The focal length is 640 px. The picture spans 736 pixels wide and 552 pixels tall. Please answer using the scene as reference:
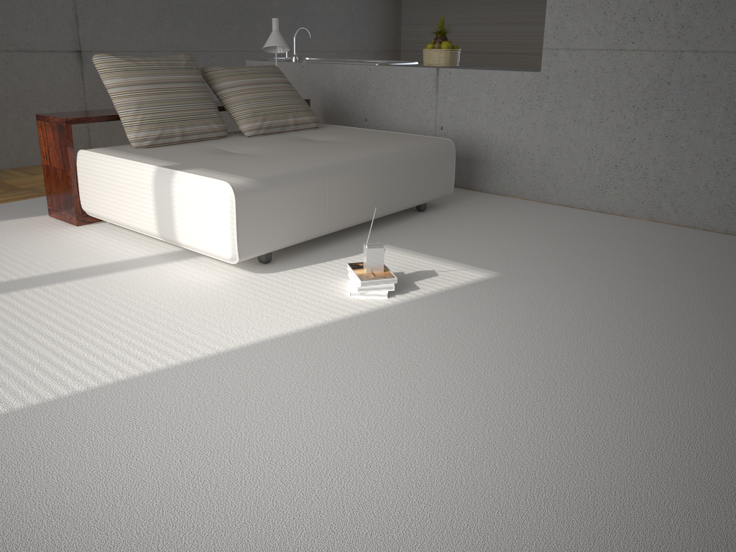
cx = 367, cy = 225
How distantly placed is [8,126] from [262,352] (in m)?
4.82

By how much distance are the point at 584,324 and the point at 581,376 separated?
498 millimetres

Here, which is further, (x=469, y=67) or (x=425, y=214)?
(x=469, y=67)

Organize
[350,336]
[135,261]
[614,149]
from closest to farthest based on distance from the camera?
[350,336] → [135,261] → [614,149]

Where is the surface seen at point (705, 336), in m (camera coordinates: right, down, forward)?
(1.47, 0.48, 2.77)

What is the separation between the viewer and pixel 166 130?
4.27 meters

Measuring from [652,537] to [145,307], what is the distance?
7.46 feet

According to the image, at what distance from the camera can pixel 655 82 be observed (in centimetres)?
440

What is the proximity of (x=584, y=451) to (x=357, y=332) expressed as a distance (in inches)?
42.9

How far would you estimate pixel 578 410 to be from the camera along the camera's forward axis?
2.19m

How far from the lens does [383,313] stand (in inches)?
116

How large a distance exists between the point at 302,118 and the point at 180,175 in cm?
182

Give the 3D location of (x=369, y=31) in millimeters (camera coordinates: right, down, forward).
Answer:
(17, -2993, 9844)

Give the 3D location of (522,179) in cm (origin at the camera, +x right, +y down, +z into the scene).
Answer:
(126, -37, 518)

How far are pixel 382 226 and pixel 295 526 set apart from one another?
2846 millimetres

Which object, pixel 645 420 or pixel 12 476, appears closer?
pixel 12 476

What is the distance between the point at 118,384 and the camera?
7.58 feet

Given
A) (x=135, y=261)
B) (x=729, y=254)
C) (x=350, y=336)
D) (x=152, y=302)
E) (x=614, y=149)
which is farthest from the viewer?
(x=614, y=149)

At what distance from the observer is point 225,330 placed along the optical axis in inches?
108

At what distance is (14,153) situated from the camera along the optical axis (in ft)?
20.1

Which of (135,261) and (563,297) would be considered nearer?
(563,297)

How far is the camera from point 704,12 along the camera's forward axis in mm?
4124

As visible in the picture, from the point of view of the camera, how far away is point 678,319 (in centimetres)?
293
